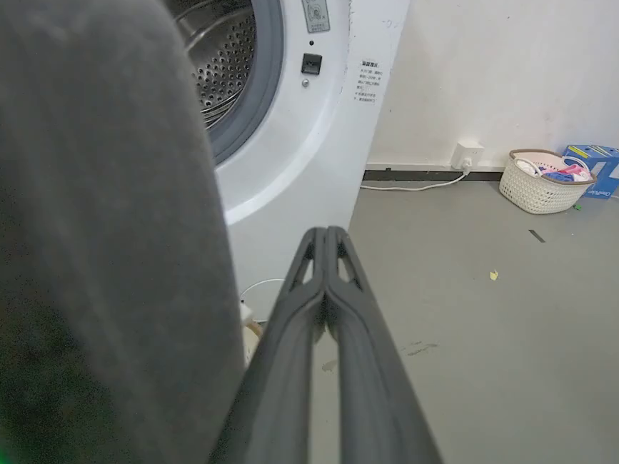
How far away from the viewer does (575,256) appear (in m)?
1.014

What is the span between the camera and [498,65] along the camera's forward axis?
100.9cm

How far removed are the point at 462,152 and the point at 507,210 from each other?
26.0cm

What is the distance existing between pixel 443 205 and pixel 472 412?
68.9 centimetres

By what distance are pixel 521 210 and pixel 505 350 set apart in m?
0.664

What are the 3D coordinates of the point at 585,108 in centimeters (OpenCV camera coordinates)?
(102.8, -46.3, 119.0)

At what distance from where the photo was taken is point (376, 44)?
1.234 feet

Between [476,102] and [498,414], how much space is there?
2.982ft

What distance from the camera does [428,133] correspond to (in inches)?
44.08

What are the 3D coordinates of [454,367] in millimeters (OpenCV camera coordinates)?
(284, 267, 674)

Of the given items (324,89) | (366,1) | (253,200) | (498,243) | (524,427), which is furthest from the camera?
(498,243)

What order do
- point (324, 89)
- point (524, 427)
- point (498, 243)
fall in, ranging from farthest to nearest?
point (498, 243) > point (524, 427) > point (324, 89)

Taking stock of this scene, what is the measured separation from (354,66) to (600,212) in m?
1.387

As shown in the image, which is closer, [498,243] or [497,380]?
[497,380]

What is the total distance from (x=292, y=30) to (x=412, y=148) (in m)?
0.861

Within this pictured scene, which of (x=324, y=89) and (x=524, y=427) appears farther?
(x=524, y=427)

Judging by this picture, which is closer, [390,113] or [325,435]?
[325,435]

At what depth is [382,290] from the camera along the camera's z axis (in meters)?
0.805

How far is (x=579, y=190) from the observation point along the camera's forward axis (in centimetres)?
116.2

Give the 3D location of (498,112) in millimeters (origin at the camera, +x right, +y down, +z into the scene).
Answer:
(642, -406, 1121)

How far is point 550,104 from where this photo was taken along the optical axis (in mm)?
1147

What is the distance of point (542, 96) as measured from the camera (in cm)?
111.7

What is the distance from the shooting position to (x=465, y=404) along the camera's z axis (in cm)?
61.7
